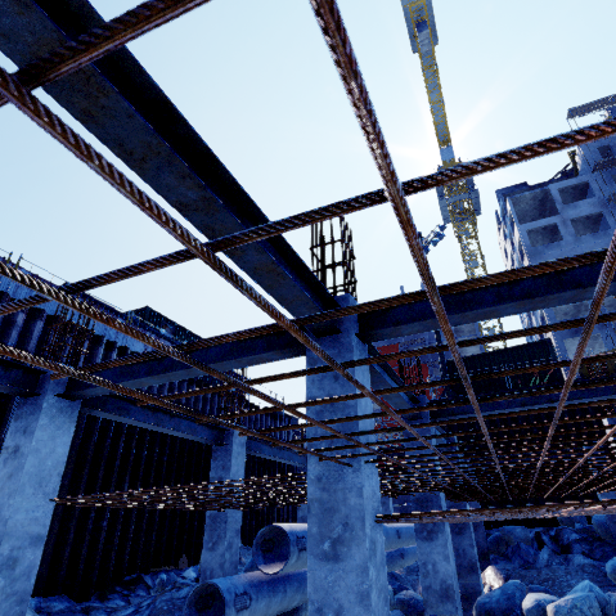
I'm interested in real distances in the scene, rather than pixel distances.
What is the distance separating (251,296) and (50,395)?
22.8 feet

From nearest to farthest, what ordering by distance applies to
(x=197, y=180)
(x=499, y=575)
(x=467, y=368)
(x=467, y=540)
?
(x=197, y=180), (x=467, y=540), (x=499, y=575), (x=467, y=368)

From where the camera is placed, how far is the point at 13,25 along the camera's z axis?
1.97m

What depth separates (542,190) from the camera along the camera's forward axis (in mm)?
40894

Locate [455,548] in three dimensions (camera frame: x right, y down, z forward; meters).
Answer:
(4.34, 7.00, 11.78)

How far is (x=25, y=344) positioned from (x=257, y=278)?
1037 cm

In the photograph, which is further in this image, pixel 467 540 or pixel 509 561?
pixel 509 561

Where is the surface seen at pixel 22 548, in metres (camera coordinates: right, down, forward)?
(-3.84, 3.26, 5.98)

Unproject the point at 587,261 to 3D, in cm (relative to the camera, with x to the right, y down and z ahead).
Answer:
(76, -13, 106)

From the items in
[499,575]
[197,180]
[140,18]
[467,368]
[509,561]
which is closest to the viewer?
[140,18]

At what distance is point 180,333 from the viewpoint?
81.0 feet

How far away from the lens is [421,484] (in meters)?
6.78

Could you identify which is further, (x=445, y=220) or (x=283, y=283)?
(x=445, y=220)

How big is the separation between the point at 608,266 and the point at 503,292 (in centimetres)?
383

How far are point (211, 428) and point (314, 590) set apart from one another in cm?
710

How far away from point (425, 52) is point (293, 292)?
5651cm

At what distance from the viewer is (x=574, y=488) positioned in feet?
28.4

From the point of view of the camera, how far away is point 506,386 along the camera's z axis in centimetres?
2110

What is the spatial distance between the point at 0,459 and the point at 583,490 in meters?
12.3

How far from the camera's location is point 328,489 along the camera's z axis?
13.8ft

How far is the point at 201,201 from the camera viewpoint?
9.70 feet

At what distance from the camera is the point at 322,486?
13.9ft

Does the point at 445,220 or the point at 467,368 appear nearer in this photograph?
the point at 467,368
